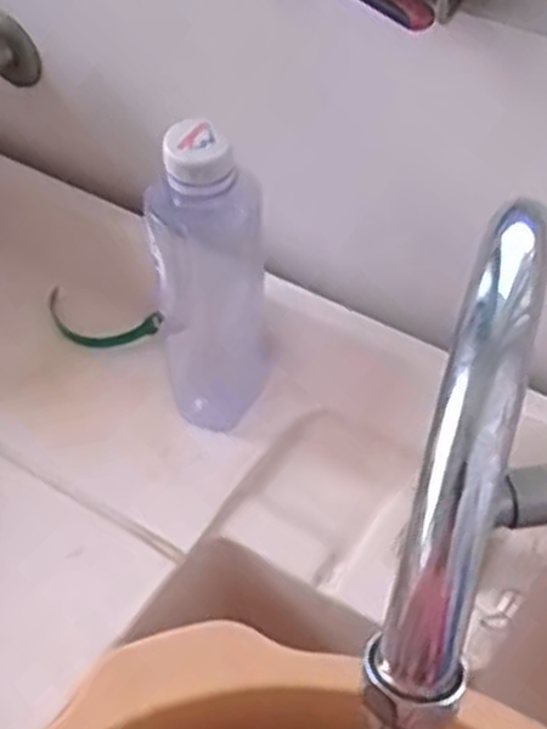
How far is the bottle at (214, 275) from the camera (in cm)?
50.3
